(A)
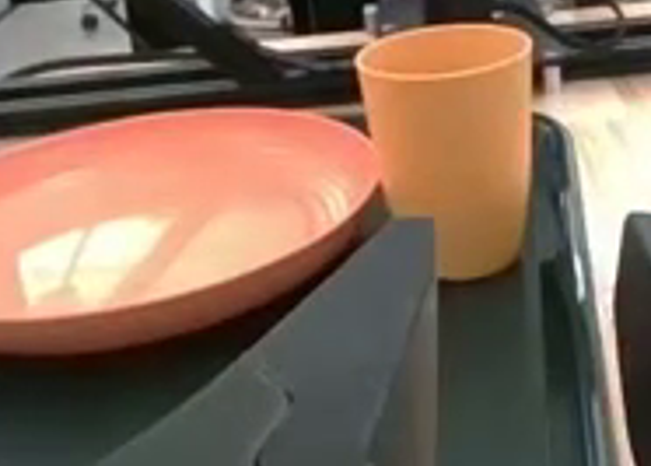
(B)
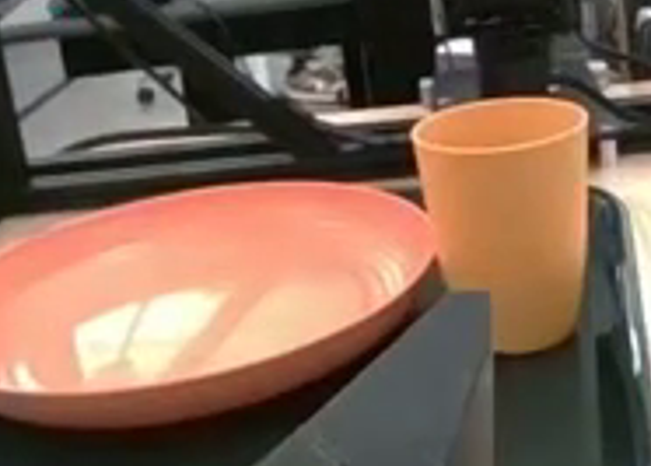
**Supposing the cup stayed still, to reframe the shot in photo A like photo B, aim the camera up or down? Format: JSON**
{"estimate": "up"}

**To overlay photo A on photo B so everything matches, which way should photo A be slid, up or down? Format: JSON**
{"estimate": "down"}

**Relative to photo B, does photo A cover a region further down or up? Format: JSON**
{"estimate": "down"}

